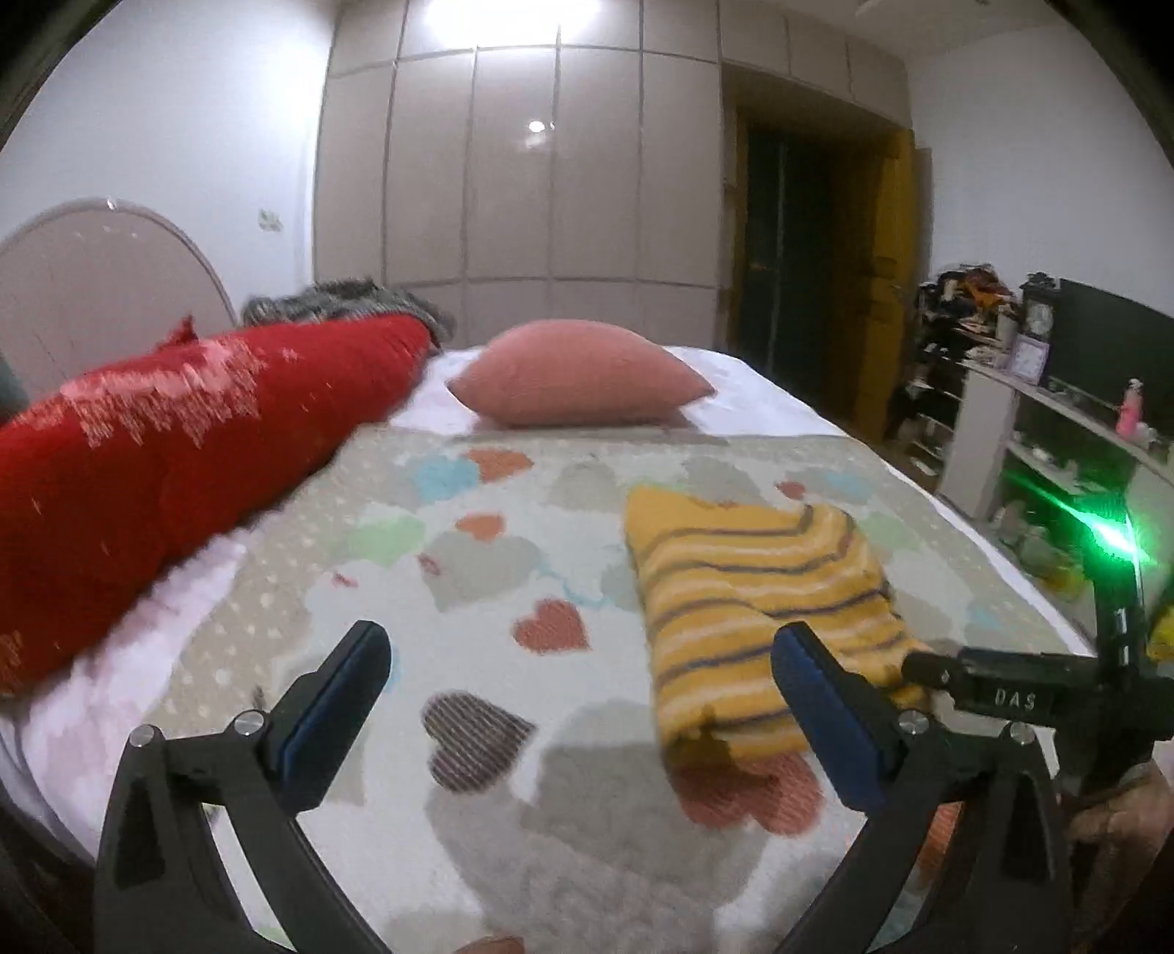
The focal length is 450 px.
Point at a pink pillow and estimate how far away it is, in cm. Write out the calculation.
Location: (544, 372)
Endpoints: (461, 374), (695, 371)
Size in pixels = √((695 - 461)² + (374 - 371)²) = 234 px
Actual size ≈ 35.8 cm
Depth = focal length × actual size / size in pixels = 450 × 35.8 / 234 = 68.8 cm
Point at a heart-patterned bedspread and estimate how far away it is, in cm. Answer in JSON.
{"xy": [503, 789], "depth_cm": 20.9}
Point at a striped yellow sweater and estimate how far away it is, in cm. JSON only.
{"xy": [723, 574], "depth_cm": 31.9}
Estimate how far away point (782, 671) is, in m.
0.105
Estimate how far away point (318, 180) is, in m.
1.583
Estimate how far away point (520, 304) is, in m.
2.041
